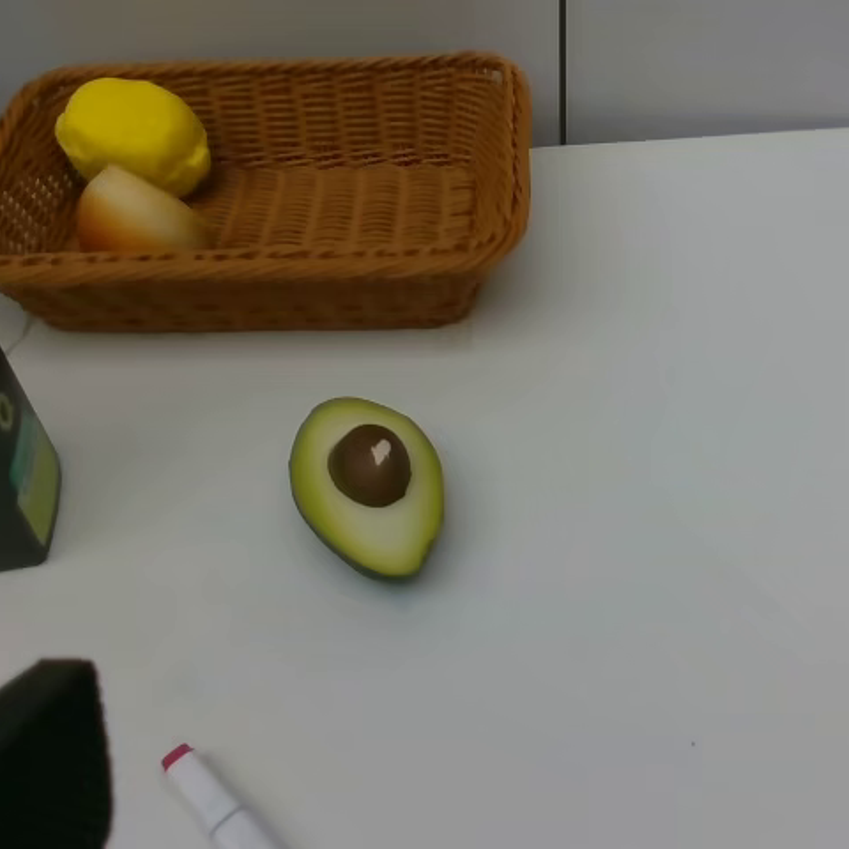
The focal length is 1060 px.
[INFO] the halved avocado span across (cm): 7.2
